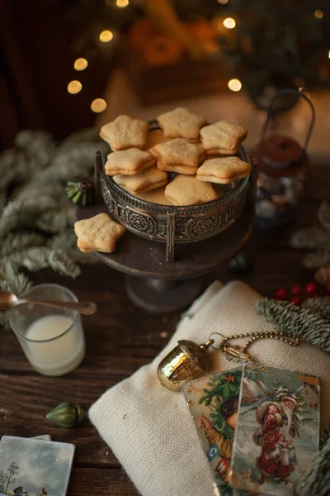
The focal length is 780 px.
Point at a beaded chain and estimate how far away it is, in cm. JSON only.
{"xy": [252, 337], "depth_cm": 97.2}
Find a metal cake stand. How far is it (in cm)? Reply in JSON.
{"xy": [179, 272], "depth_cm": 95.5}
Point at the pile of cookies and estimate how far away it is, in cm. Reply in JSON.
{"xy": [165, 165], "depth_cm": 94.9}
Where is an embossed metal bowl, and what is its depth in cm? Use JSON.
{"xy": [172, 215], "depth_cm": 90.9}
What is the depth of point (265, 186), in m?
1.137
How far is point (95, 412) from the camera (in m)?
0.941
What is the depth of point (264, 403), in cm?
90.6
